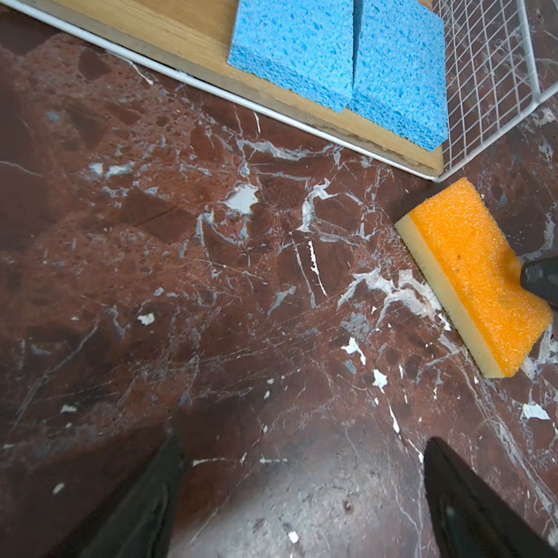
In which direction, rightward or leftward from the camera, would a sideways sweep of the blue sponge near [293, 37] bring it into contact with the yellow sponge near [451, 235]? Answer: Rightward.
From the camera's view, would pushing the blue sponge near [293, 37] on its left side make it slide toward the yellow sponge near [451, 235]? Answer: Yes.
